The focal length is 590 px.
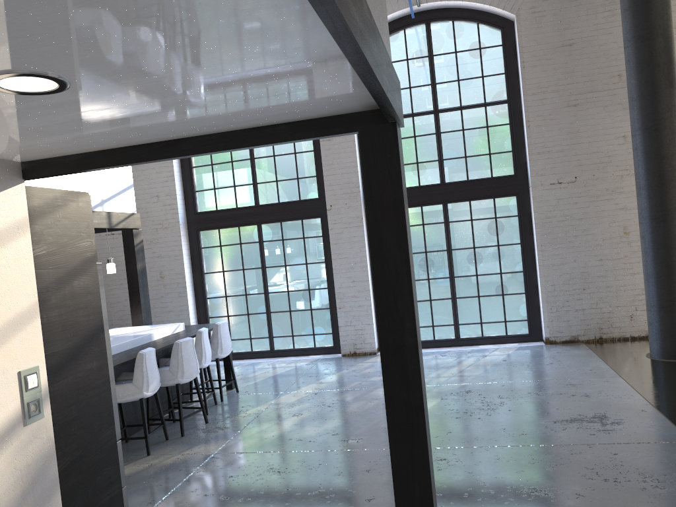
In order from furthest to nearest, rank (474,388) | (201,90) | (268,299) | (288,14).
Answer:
(268,299)
(474,388)
(201,90)
(288,14)

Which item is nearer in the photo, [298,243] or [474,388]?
[474,388]

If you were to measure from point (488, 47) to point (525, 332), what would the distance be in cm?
430

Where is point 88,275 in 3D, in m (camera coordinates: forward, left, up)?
(3.40, 1.45, -0.08)

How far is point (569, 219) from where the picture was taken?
27.3 ft

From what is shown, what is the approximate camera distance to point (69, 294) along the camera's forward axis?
323 centimetres

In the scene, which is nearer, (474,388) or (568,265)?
(474,388)

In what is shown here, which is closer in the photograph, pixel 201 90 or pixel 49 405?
pixel 201 90

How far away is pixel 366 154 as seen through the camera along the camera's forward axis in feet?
7.77

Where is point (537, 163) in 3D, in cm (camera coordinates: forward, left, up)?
(836, -285, 142)

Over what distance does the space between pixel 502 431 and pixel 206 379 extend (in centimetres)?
396

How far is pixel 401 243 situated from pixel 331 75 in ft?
2.45

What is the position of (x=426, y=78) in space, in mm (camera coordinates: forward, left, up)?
(8940, -1346, 2815)

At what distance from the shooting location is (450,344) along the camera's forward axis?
354 inches

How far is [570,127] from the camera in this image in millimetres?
8250

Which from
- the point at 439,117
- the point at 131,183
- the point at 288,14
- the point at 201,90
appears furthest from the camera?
the point at 439,117

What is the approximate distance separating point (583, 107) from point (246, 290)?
5823 mm

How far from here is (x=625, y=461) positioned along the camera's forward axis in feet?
13.6

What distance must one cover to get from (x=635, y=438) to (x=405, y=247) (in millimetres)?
3336

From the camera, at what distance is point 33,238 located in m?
3.00

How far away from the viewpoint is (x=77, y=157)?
110 inches

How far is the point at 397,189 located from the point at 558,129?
678 centimetres

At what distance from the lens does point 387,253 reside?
93.3 inches
